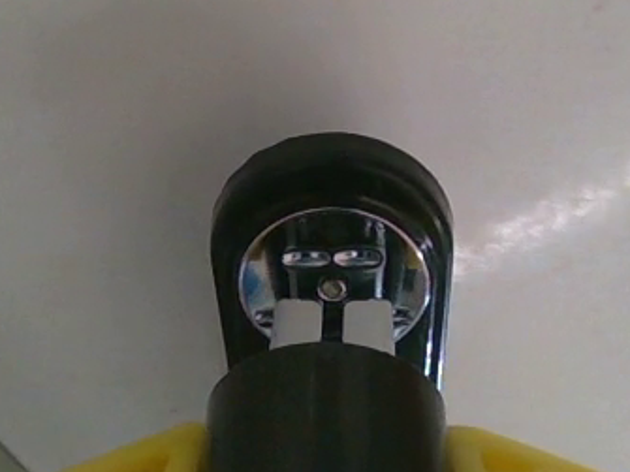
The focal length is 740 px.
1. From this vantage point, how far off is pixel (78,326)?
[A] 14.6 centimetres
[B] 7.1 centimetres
[A] 14.6 centimetres
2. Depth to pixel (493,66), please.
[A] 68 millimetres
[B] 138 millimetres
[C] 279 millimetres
[B] 138 millimetres
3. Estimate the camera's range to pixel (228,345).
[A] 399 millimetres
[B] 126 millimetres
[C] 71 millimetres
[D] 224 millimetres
[B] 126 millimetres
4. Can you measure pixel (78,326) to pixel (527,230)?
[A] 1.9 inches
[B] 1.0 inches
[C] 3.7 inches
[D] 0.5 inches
[C] 3.7 inches
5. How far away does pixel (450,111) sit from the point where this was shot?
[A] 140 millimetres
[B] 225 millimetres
[A] 140 millimetres
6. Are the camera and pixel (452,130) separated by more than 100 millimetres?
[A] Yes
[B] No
[A] Yes
